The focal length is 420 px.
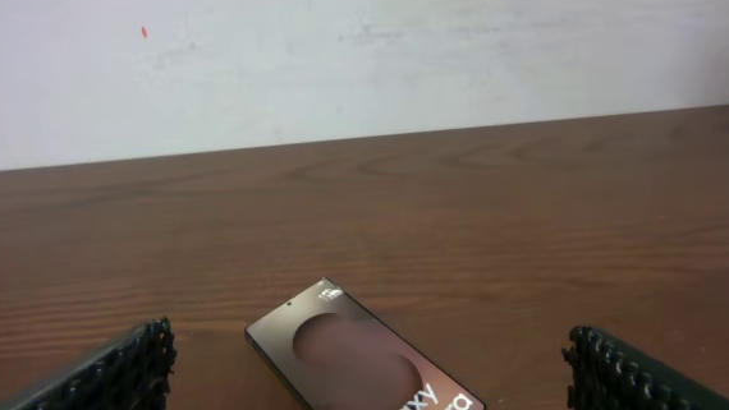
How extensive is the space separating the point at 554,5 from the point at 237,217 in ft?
1.631

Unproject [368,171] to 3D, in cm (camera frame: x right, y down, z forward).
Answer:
(0.6, -4.2, 52.2)

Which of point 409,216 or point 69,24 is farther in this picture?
point 69,24

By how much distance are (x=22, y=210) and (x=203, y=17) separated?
1.012 feet

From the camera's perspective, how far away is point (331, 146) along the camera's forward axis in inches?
23.38

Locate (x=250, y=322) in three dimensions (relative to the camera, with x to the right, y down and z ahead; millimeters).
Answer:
(-87, 90, 321)

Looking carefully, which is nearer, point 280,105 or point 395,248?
point 395,248

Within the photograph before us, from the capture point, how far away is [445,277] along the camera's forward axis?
35.1 centimetres

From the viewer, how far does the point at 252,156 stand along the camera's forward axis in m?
0.583

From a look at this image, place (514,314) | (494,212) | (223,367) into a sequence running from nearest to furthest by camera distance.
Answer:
1. (223,367)
2. (514,314)
3. (494,212)

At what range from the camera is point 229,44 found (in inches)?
20.89

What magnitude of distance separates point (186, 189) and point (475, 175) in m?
0.350

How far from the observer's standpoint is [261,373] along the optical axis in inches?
11.13

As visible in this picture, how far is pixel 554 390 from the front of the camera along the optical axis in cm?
25.7

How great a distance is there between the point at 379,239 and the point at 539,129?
0.353 metres

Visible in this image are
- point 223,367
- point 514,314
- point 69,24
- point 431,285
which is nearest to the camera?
point 223,367

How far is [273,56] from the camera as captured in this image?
1.785 ft

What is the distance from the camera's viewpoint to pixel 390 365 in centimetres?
27.0

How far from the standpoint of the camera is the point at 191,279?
369 mm

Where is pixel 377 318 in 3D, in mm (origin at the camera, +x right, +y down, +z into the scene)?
(10, 83, 303)

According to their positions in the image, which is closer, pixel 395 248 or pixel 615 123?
pixel 395 248

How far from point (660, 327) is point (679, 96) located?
0.534 meters

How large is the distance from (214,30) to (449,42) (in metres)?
0.305
